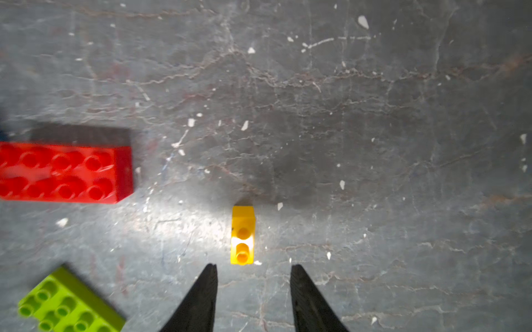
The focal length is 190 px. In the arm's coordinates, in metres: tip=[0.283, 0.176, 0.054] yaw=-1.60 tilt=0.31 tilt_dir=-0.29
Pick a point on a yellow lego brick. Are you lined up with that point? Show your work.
Yellow lego brick: pixel (242, 231)
Going straight down, the gripper lands at: (254, 243)
Error right in the picture: about -0.007 m
Error up in the picture: about 0.009 m
Picture right, in the arm's axes = (cos(yaw), sin(yaw)) = (cos(-1.60), sin(-1.60)) = (-0.029, -1.000)
Picture up, in the arm's axes = (-sin(yaw), cos(yaw)) = (1.000, -0.029)
Move = error right * picture right + error up * picture up = -0.007 * (-0.029, -1.000) + 0.009 * (1.000, -0.029) = (0.009, 0.007) m
Target = tip + move = (0.283, 0.176) + (0.009, 0.007) = (0.292, 0.183) m
Distance to move = sqrt(0.009^2 + 0.007^2) = 0.011 m
Lined up (within 0.02 m)? 0.011 < 0.02, so yes
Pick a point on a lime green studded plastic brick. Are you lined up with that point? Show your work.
Lime green studded plastic brick: pixel (67, 308)
Going straight down, the gripper lands at: (254, 243)
Error right in the picture: about -0.129 m
Error up in the picture: about -0.047 m
Picture right, in the arm's axes = (cos(yaw), sin(yaw)) = (cos(-1.60), sin(-1.60)) = (-0.029, -1.000)
Picture up, in the arm's axes = (-sin(yaw), cos(yaw)) = (1.000, -0.029)
Move = error right * picture right + error up * picture up = -0.129 * (-0.029, -1.000) + (-0.047) * (1.000, -0.029) = (-0.043, 0.130) m
Target = tip + move = (0.283, 0.176) + (-0.043, 0.130) = (0.240, 0.306) m
Distance to move = sqrt((-0.043)^2 + 0.130^2) = 0.137 m
Lined up (within 0.02 m)? 0.137 >= 0.02, so no
